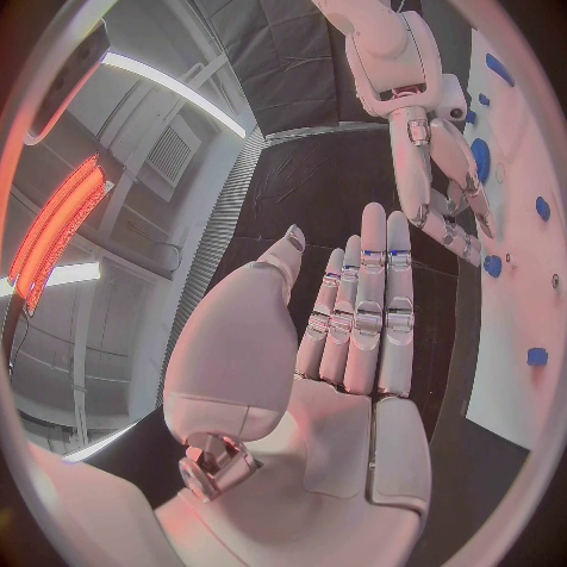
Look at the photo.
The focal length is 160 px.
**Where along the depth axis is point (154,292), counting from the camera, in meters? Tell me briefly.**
That's 1.40 m.

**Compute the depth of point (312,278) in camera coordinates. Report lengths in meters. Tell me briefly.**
About 0.79 m from the camera.

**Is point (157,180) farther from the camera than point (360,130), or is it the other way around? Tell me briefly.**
Point (157,180) is further.

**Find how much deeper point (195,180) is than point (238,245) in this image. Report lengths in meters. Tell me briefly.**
By about 0.56 m.

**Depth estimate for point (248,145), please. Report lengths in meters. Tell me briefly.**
1.54 m or so.

